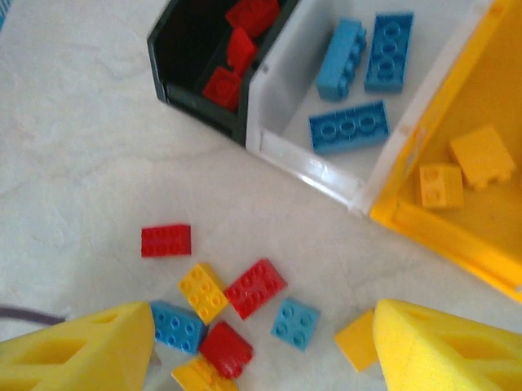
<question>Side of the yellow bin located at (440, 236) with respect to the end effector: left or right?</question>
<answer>Right.</answer>
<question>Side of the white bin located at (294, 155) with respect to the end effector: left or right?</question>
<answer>Right.</answer>
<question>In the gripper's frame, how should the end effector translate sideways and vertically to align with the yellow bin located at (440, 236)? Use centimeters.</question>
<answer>Right: 12.6 cm, then down: 5.0 cm.</answer>
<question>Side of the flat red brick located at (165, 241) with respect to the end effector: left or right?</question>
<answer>Left.</answer>
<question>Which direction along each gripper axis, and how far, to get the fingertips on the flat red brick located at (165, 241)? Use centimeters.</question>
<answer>Left: 9.5 cm, then down: 10.9 cm, then forward: 20.0 cm.</answer>
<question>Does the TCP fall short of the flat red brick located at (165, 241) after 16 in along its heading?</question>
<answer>No.</answer>
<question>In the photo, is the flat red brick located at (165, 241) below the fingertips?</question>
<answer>No.</answer>
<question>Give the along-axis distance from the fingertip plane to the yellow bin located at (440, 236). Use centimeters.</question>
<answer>Approximately 11.9 cm.</answer>
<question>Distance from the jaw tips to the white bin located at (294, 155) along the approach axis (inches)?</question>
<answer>Approximately 7.3 in.</answer>
